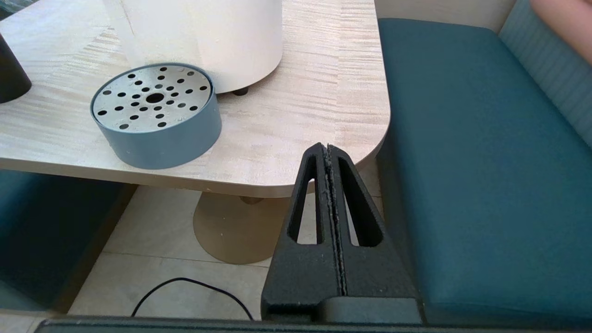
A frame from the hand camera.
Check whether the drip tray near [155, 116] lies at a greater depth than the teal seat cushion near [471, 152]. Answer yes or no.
no

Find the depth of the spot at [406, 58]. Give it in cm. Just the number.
105.0

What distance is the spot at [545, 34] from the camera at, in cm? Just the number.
95.1

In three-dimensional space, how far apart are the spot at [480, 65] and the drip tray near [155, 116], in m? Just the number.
1.117

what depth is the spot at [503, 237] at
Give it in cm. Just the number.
60.9

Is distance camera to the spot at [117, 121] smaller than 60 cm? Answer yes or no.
yes

